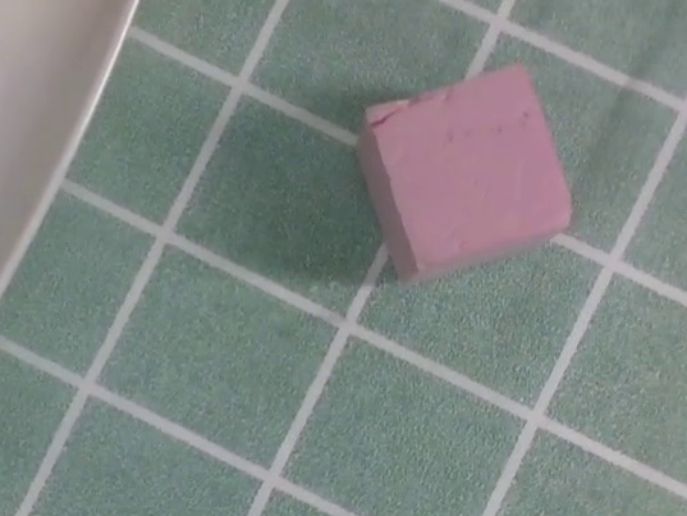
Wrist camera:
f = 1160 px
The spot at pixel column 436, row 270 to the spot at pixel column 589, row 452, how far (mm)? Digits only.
57

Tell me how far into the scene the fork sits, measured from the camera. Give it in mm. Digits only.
Fork not visible.

